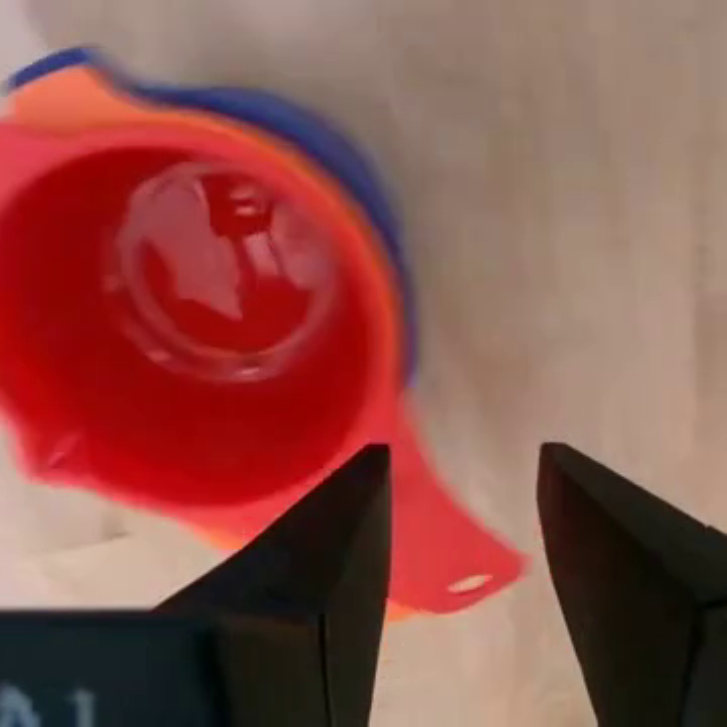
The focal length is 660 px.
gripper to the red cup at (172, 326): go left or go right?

Left

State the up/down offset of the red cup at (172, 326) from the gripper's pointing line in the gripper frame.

Up by 0.010 metres

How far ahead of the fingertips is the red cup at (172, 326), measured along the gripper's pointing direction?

About 0.061 metres

